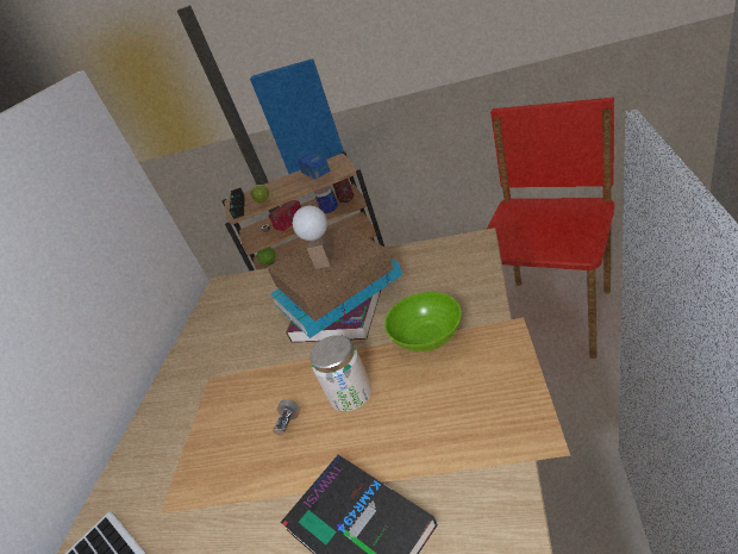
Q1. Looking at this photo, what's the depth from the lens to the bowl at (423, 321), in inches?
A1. Roughly 37.4 inches

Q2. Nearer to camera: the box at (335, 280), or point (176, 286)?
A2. The box at (335, 280)

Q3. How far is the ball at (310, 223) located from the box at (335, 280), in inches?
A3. Roughly 4.6 inches

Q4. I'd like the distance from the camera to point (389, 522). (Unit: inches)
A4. Roughly 25.4 inches

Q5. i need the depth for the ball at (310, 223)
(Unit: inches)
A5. Roughly 36.7 inches

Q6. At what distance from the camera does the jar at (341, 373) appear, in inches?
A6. Roughly 30.7 inches

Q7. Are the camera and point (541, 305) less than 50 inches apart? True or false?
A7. False

